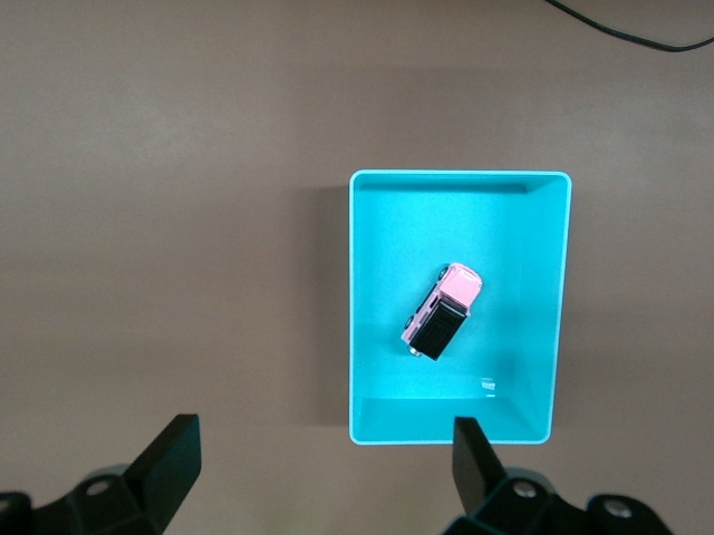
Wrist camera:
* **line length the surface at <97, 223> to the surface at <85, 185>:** 51 millimeters
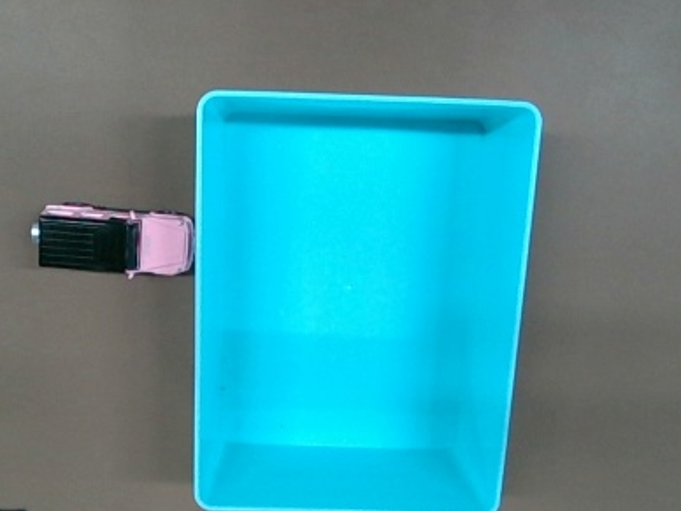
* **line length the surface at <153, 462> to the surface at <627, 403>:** 443 millimeters
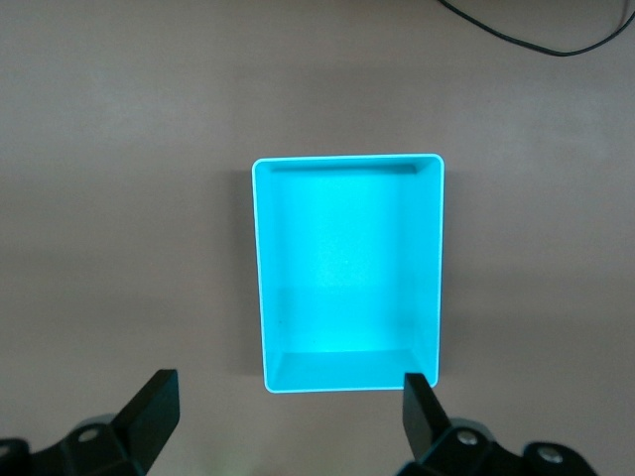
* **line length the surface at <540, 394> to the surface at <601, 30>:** 573 millimeters
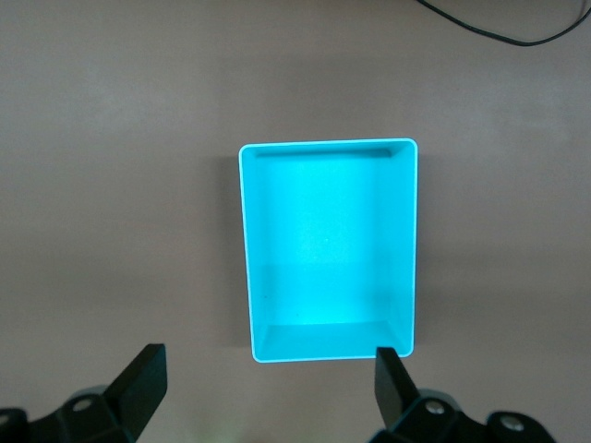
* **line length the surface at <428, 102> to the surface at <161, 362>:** 560 millimeters
